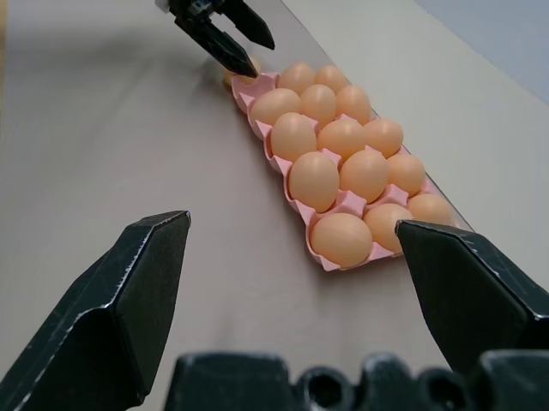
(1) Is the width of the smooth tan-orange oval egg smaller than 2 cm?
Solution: No.
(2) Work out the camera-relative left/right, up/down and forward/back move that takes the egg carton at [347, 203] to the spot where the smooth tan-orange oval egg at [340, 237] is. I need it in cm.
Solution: Left by 1.3 cm, then down by 2.3 cm, then back by 3.2 cm.
